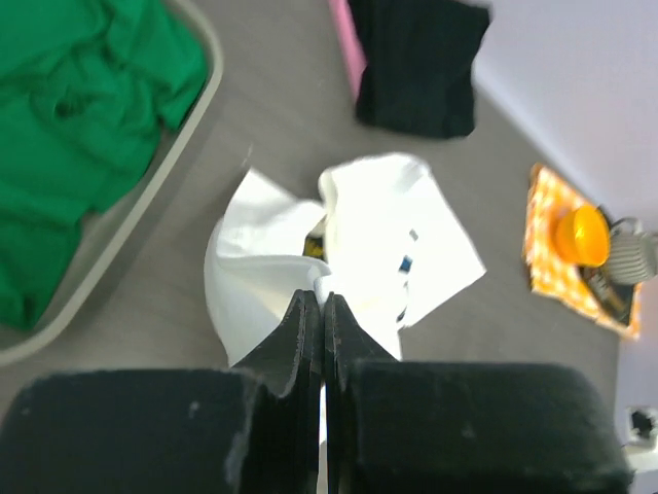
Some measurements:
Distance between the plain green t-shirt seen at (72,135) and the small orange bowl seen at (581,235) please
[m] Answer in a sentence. A string stretched from the plain green t-shirt seen at (72,135) to the small orange bowl seen at (581,235) would measure 0.804 meters.
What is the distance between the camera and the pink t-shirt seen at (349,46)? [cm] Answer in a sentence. Along the camera's viewing axis, the pink t-shirt seen at (349,46) is 53.4 centimeters out.
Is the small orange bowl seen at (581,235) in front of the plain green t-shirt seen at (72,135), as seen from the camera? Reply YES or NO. NO
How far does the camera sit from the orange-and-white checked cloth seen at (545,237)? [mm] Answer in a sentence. The range from the camera to the orange-and-white checked cloth seen at (545,237) is 730 millimeters.
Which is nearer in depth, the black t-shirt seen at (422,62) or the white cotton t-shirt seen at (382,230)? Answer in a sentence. Of the white cotton t-shirt seen at (382,230) and the black t-shirt seen at (422,62), the one nearer the lens is the white cotton t-shirt.
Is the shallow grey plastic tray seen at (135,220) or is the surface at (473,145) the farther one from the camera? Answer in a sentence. Checking the shallow grey plastic tray seen at (135,220) against the surface at (473,145), the farther from the camera turns out to be the surface at (473,145).
